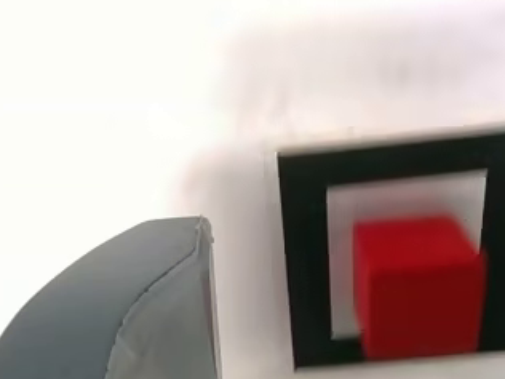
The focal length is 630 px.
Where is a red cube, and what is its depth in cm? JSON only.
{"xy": [419, 271], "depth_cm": 21.8}
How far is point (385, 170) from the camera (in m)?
0.24
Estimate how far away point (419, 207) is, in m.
0.25
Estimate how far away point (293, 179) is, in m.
0.24
